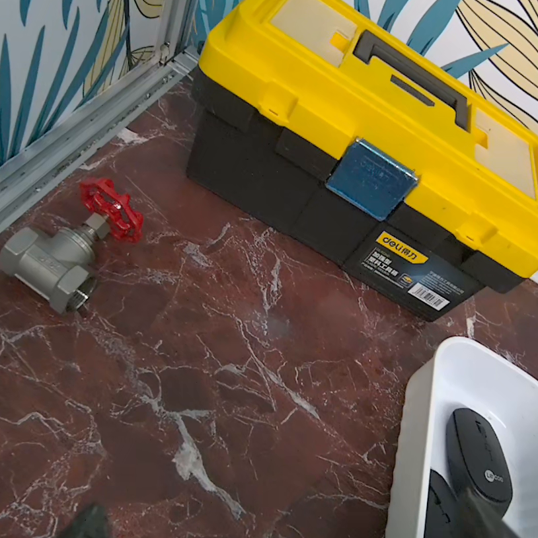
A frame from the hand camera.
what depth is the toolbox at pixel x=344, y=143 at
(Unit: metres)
The camera is 0.381 metres from the toolbox at pixel x=344, y=143.

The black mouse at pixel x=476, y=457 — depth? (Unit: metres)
Somewhere near 0.423 metres.

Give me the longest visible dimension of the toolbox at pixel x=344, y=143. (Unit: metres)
That's around 0.344 metres.

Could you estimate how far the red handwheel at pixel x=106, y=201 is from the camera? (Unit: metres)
That's 0.381 metres.

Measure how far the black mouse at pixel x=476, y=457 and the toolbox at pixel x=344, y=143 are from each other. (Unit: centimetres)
I get 30.2 centimetres.

